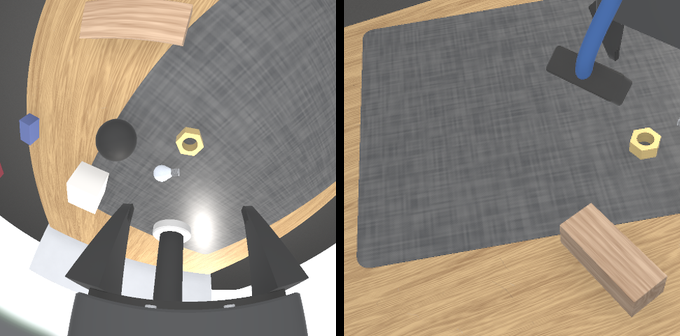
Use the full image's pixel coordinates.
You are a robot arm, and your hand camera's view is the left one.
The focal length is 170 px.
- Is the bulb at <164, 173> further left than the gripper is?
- yep
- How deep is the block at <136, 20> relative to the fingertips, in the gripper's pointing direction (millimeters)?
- approx. 85 mm
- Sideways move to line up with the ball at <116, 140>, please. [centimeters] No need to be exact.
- left by 8 cm
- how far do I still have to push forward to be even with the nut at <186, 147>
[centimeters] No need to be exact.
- approx. 12 cm
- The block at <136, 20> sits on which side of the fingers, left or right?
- left
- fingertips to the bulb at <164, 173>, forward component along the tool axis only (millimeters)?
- approx. 104 mm
